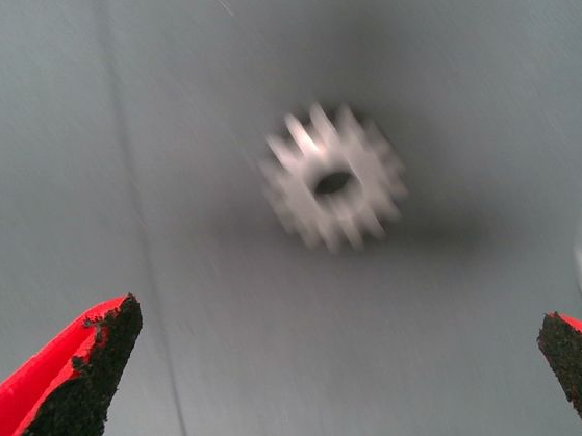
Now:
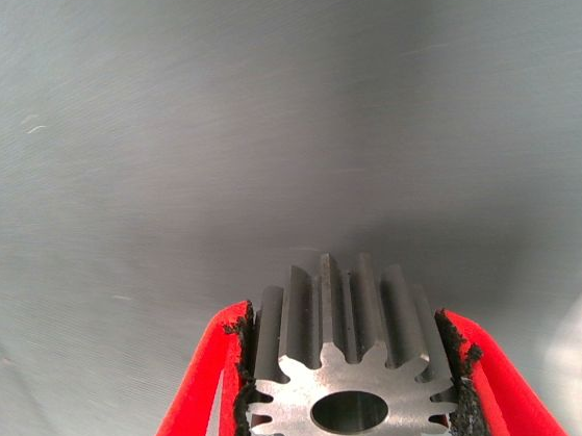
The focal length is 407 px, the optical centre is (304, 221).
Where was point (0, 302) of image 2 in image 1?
[152, 153]
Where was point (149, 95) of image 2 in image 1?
out of view
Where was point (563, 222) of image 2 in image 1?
out of view
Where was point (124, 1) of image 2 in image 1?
out of view
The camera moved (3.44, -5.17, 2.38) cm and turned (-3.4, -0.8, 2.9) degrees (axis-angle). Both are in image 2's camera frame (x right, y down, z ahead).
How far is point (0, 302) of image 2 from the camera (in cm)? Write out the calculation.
Same point in image 1: (152, 153)
Lens distortion: small
With the camera's turn undone = (152, 153) rotated by (3.4, 0.8, -2.9) degrees = (153, 136)
Disparity in y = 136 - 302 = -166 px
Pixels from centre = 136 - 221 = -85 px
Depth = (focal length · move down - pixels from centre · move ahead) / disparity = (407 · (-5.17) - (-85) · 2.38) / (-166) = (-2104.19 - (-202.3)) / (-166) = -1901.89 / (-166) = 11.5 cm
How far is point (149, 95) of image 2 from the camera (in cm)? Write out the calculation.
Same point in image 1: out of view, so can't triangulate
Depth by eye ≈ 8.5 cm
